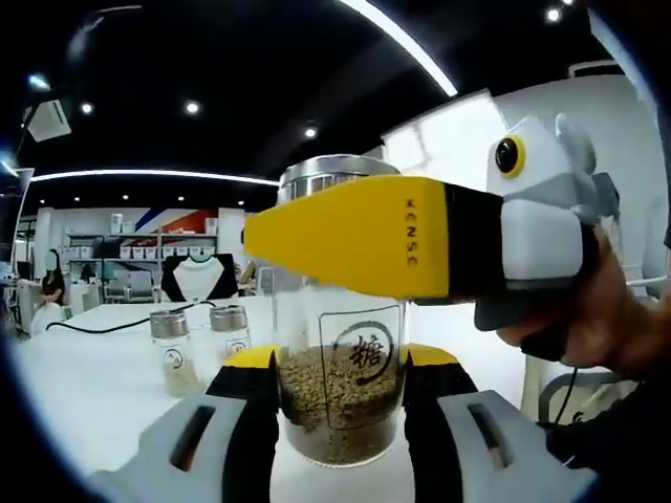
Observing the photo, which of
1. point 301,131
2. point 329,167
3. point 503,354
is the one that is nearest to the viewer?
point 329,167

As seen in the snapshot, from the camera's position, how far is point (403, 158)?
2.616m

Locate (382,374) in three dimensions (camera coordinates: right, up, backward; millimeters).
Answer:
(15, -48, -74)

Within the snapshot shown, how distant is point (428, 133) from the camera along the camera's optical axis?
7.607 ft

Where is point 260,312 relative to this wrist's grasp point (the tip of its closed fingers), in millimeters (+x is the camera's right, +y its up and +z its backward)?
(-252, -144, -512)

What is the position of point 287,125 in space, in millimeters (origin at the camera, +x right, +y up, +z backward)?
(-788, 1813, -2759)

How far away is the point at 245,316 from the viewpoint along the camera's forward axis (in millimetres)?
216

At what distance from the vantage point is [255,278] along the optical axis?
264.3 centimetres

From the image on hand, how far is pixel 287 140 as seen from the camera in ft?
10.415

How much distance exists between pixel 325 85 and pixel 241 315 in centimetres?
272.5

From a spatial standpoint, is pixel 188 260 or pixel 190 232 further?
pixel 190 232

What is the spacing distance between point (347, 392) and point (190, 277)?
1236 millimetres

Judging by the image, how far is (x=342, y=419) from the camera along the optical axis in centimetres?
6.9

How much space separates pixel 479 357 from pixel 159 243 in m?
5.079

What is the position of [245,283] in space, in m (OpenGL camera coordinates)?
(-1.252, -0.429, -2.654)

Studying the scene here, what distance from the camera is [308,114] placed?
2594mm

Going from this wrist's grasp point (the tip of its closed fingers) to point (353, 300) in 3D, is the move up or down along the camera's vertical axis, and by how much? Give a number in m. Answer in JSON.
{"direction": "up", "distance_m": 0.034}

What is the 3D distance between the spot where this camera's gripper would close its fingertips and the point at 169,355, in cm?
16.7

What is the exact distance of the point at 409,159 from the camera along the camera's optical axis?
2.554 meters

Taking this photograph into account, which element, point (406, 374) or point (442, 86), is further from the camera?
point (442, 86)

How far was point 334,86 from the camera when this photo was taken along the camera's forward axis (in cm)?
208.6

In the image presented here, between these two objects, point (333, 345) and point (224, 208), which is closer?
point (333, 345)

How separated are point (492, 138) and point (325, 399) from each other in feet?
8.658

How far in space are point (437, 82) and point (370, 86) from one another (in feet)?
2.827

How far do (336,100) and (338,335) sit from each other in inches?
117.57

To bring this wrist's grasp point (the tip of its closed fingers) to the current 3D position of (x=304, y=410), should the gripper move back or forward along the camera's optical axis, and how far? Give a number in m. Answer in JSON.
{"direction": "back", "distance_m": 0.053}

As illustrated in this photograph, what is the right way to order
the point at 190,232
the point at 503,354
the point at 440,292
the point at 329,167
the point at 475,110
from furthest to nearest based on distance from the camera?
1. the point at 190,232
2. the point at 475,110
3. the point at 503,354
4. the point at 329,167
5. the point at 440,292
